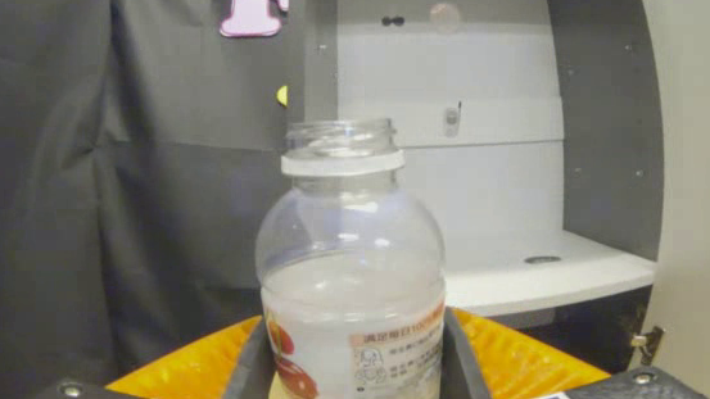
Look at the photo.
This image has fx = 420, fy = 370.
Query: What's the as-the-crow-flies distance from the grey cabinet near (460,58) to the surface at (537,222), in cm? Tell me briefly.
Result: 35.9 centimetres
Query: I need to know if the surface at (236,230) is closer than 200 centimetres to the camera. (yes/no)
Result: Yes.
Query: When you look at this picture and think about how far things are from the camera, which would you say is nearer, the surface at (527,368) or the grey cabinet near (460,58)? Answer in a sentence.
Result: The surface at (527,368) is closest.
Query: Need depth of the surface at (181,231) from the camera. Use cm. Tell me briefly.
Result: Looks like 110.2 centimetres.
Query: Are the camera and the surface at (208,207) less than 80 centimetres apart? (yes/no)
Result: No.
